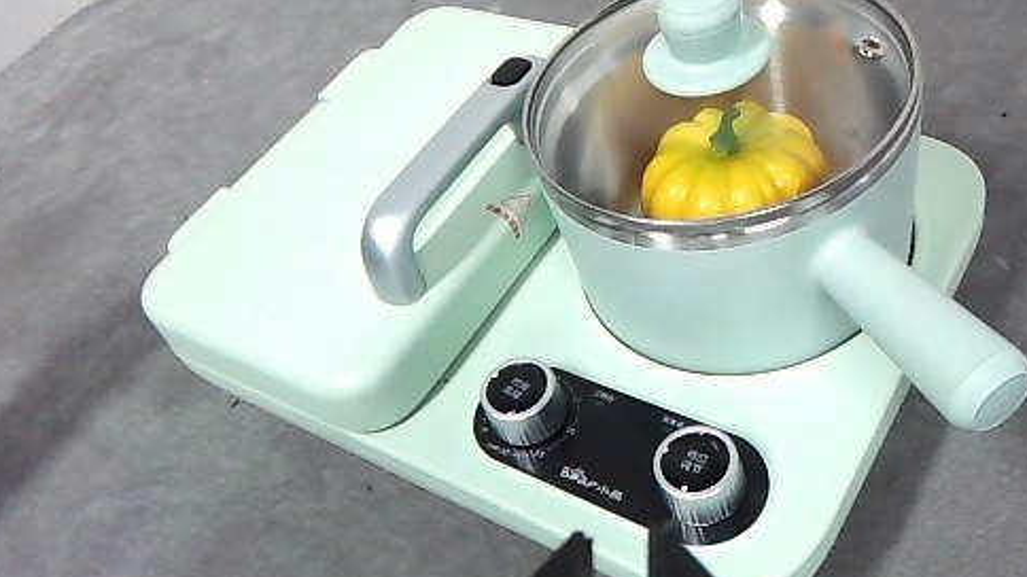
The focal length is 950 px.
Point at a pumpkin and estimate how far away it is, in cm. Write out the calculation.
Location: (741, 158)
Endpoints: (644, 178), (814, 140)
Span in pixels = √((814 − 644)² + (178 − 140)²) = 174 px
Real span ≈ 7.3 cm
Distance = focal length × real span ÷ span in pixels = 950 × 7.3 ÷ 174 = 39.9 cm
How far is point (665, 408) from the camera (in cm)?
39.5
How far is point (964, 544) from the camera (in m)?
0.394
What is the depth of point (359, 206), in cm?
46.4
